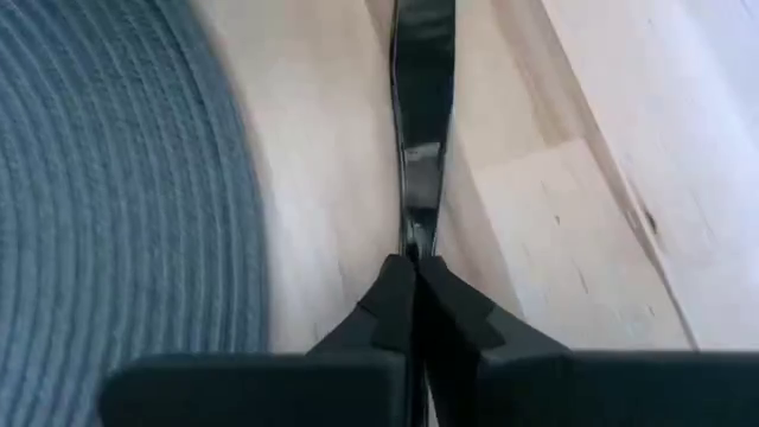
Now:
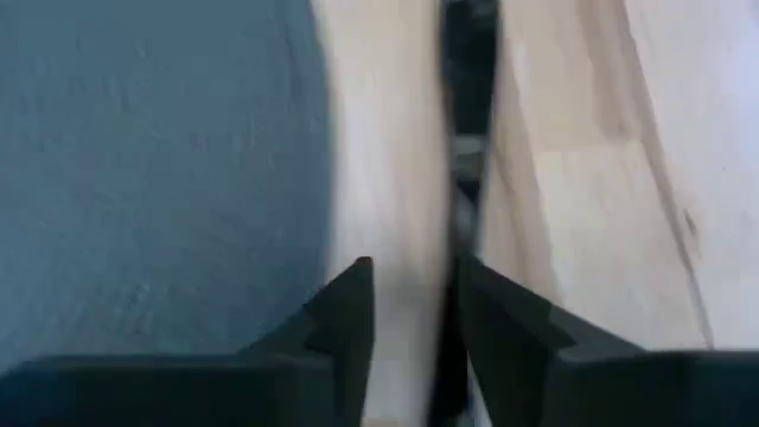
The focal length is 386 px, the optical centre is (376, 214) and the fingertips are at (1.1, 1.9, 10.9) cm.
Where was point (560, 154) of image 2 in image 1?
[501, 167]
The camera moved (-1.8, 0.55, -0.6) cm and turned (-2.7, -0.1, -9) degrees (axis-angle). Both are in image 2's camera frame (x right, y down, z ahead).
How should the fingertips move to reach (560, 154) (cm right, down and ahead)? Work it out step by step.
Match in image 1: (501, 167)
Lens distortion: small
With the camera's turn undone = (501, 167) rotated by (2.7, 0.1, 9) degrees = (510, 169)
Parallax in x = 510 - 560 = -50 px
Pixels from centre = 510 - 376 = 134 px
Depth = (focal length * move right - pixels from centre * move ahead) / parallax = (386 * (-1.8) - 134 * (-0.6)) / (-50) = (-694.8 - (-80.4)) / (-50) = -614.4 / (-50) = 12.3 cm
Right of the camera = (x - centre x) * depth / focal length = (560 - 376) * 12.3 / 386 = 5.9 cm
Down from the camera = (y - centre y) * depth / focal length = (154 - 214) * 12.3 / 386 = -1.9 cm
Offset = (right, down, depth) - fingertips = (5.9, -1.9, 12.3) - (1.1, 1.9, 10.9) = (4.8, -3.8, 1.4) cm
Between the fingers? no
